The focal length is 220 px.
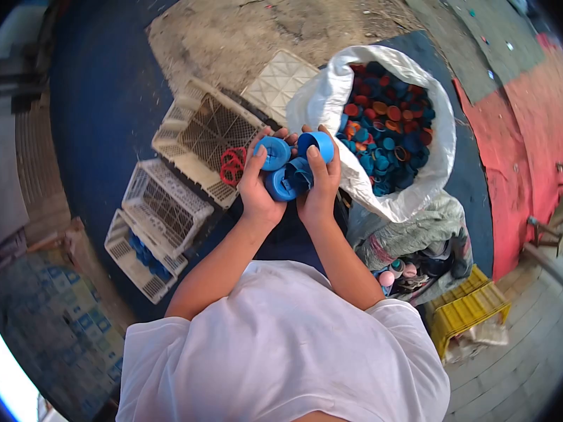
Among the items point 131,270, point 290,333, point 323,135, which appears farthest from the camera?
point 131,270

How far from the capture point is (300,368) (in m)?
0.176

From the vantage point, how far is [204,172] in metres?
0.892

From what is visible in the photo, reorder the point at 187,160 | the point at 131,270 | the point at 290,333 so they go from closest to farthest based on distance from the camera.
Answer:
the point at 290,333, the point at 187,160, the point at 131,270

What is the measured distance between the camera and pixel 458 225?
0.549 metres

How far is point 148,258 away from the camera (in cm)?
110.5

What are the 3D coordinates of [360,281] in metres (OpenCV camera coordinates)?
(0.148, 0.131, 0.370)

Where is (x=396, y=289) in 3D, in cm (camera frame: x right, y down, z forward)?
(51.0, 34.3, 80.9)

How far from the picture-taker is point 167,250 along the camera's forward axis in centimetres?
92.2

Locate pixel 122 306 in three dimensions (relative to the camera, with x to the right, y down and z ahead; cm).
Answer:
(-206.0, 123.7, 202.6)

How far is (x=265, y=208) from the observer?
332mm

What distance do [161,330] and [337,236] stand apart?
1.089ft

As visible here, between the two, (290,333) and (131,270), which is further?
(131,270)

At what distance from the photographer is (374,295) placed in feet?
1.201

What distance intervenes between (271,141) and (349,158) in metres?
0.174

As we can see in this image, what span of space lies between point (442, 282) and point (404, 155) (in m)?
0.605

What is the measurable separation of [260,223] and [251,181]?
6.9 centimetres

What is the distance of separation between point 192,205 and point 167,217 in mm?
254

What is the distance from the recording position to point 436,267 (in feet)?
2.304

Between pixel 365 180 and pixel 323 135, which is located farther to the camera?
pixel 365 180

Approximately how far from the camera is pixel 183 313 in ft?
1.093

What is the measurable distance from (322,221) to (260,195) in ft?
0.344
